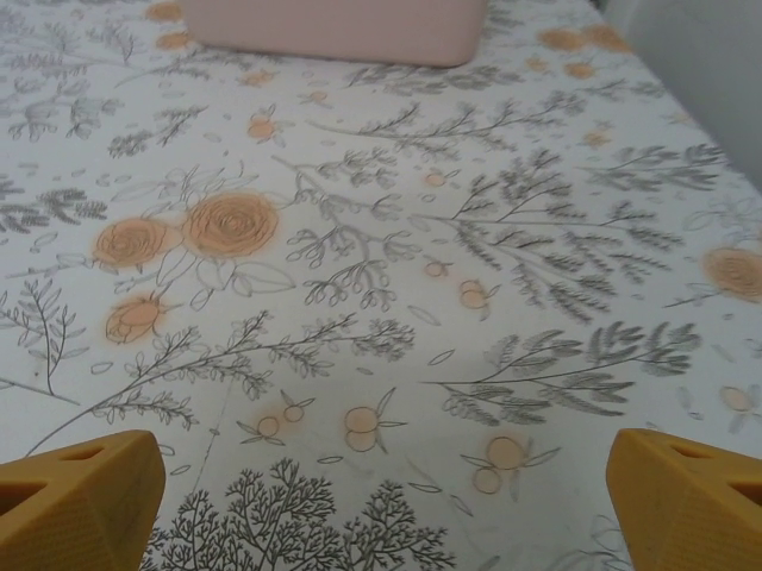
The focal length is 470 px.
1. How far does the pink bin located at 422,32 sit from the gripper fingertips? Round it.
24 cm
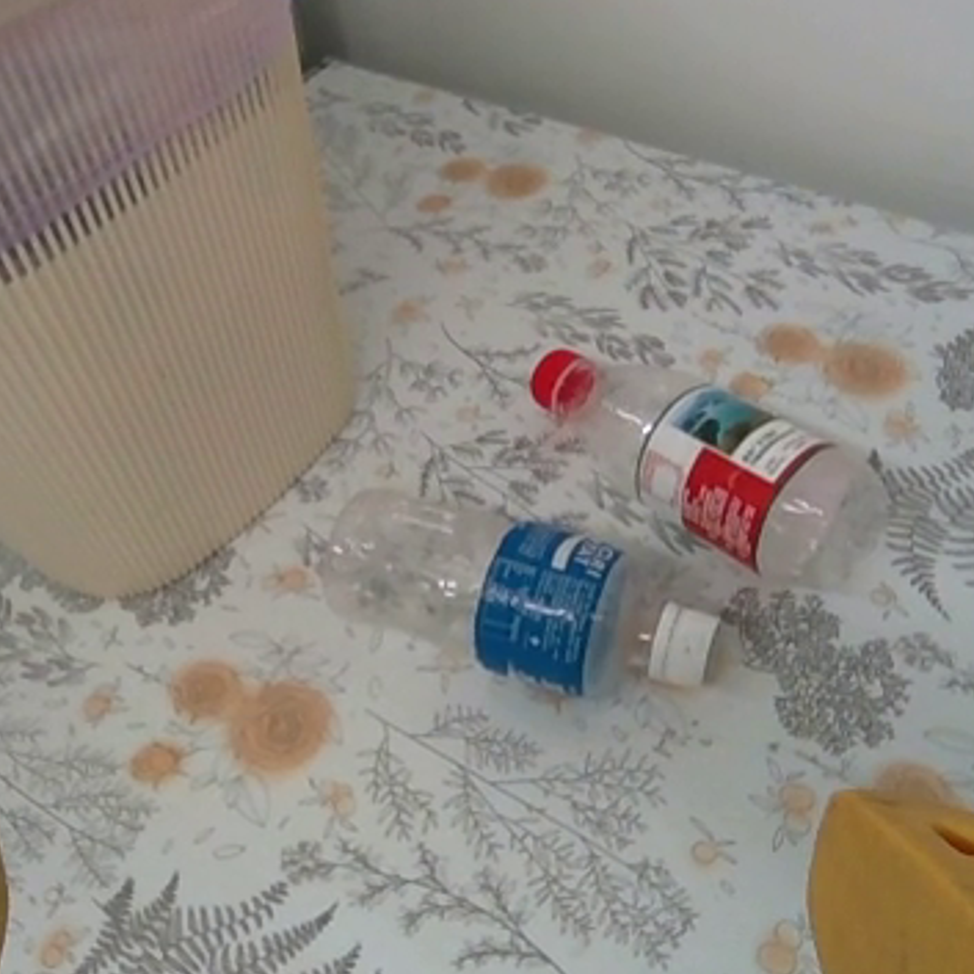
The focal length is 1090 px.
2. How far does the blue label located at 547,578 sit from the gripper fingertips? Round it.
34 cm
